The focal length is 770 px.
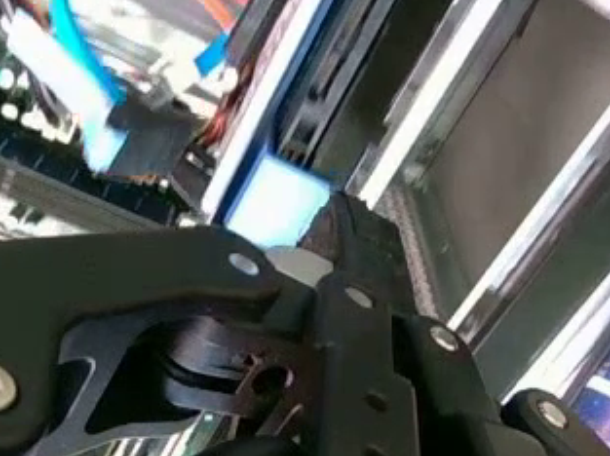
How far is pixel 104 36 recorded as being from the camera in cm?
34.9

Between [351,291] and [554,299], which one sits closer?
[351,291]

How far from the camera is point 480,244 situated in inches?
11.21

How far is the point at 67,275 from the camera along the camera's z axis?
9.1cm

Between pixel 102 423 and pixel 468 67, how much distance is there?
288mm

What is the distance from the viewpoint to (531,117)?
28.6 centimetres

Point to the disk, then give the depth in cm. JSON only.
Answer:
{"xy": [345, 28], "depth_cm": 20.2}

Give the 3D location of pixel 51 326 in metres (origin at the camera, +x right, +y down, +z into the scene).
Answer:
(-0.027, 0.011, 0.082)

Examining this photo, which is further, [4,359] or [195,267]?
[195,267]

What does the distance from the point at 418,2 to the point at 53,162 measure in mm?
202

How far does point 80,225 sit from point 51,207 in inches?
0.65

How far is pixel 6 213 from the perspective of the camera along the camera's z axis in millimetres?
373

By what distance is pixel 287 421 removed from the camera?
96 millimetres

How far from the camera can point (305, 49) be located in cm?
21.0

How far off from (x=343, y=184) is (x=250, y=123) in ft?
0.10

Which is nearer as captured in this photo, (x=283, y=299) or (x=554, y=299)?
(x=283, y=299)

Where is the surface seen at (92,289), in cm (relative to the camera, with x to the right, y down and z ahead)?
(-2.5, 0.7, 9.1)

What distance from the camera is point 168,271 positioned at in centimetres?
10.2
